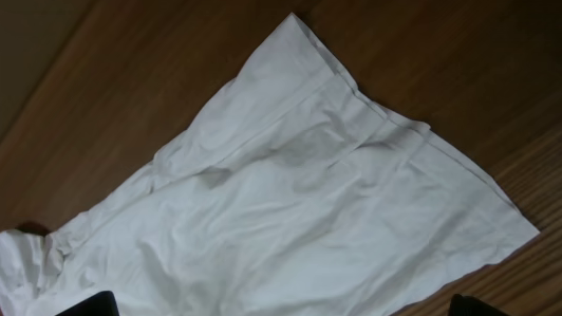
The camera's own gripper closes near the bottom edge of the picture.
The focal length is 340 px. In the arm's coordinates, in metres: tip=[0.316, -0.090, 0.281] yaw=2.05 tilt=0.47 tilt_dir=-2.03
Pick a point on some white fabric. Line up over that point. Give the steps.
White fabric: pixel (306, 212)
Spot straight below the gripper: (369, 201)
Error right in the image: about -0.070 m
Error up in the image: about -0.015 m
Image right, in the arm's axes = (cos(yaw), sin(yaw)) = (cos(2.05), sin(2.05)) = (-0.461, 0.887)
Image up, in the arm's axes = (-sin(yaw), cos(yaw)) = (-0.887, -0.461)
Move = error right * image right + error up * image up = -0.070 * (-0.461, 0.887) + (-0.015) * (-0.887, -0.461) = (0.046, -0.055) m
New position = tip + move = (0.316, -0.090) + (0.046, -0.055) = (0.362, -0.145) m
Distance to move = sqrt(0.046^2 + (-0.055)^2) = 0.072 m
Already lined up (within 0.02 m)? 0.072 >= 0.02, so no
